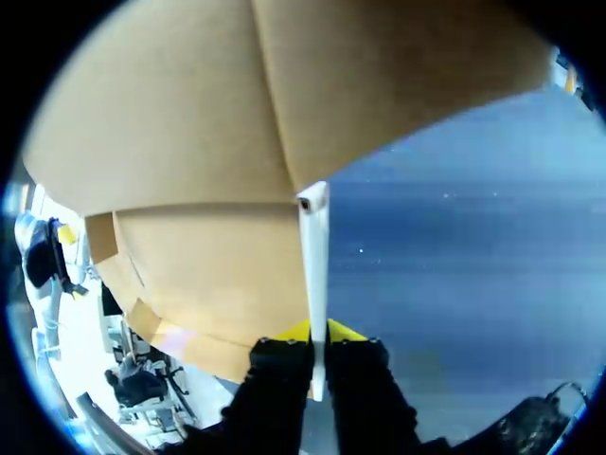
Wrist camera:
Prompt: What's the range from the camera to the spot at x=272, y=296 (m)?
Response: 0.122 m

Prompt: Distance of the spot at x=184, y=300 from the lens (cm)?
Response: 14.2 cm

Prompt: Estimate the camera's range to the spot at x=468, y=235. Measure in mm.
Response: 136 mm

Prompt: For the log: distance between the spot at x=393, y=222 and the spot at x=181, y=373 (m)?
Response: 3.043 m

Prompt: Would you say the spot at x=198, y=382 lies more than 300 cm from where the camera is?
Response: no

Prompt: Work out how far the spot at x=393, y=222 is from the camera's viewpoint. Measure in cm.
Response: 17.2 cm

